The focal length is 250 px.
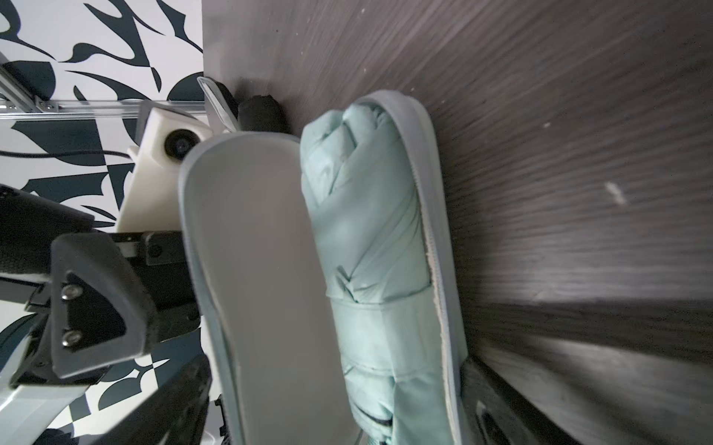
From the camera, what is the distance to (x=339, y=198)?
3.55 inches

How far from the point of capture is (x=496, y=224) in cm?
9.0

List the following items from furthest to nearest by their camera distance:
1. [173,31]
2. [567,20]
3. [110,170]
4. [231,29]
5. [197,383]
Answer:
[110,170]
[173,31]
[231,29]
[197,383]
[567,20]

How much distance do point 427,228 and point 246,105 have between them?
0.210 metres

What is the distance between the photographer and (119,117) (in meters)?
0.710

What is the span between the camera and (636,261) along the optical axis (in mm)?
63

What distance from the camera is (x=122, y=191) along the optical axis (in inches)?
27.30

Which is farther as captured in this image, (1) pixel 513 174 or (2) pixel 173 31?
(2) pixel 173 31

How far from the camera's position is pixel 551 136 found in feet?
0.234

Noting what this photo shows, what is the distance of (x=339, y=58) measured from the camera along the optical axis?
149 mm

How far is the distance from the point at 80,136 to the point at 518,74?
981 mm

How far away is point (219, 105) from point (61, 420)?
0.787 metres

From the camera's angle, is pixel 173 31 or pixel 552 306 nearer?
pixel 552 306

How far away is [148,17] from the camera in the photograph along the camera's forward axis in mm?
509

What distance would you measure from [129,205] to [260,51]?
0.199m

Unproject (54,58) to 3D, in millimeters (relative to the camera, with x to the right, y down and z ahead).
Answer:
(-619, -333, 533)

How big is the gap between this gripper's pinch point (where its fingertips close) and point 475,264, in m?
0.064

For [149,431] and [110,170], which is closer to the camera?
[149,431]

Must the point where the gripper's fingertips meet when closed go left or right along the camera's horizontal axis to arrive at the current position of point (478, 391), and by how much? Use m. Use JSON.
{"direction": "right", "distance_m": 0.043}

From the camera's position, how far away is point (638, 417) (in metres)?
0.069

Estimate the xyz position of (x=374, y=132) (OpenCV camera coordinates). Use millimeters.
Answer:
(11, -30, 87)

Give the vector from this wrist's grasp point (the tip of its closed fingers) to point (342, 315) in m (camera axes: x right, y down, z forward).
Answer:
(-0.001, -0.017, 0.005)

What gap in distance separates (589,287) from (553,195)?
0.027 m

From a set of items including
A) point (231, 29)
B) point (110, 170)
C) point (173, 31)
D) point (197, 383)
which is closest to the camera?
point (197, 383)

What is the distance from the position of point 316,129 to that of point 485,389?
10.3 cm

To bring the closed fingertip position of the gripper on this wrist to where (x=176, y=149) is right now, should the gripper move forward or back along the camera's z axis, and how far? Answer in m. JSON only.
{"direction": "forward", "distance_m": 0.063}

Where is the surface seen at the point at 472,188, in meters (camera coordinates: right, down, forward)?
(0.050, -0.013, 0.096)
